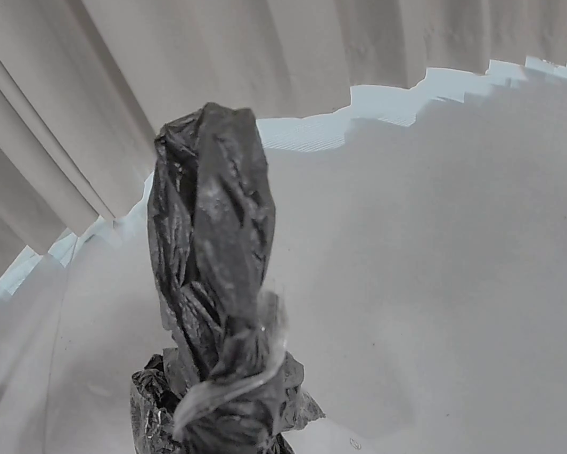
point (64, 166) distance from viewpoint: 34 centimeters
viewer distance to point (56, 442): 18 centimeters
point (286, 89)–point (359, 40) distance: 17 centimeters
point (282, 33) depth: 39 centimeters
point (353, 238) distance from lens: 32 centimeters
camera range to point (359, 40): 47 centimeters
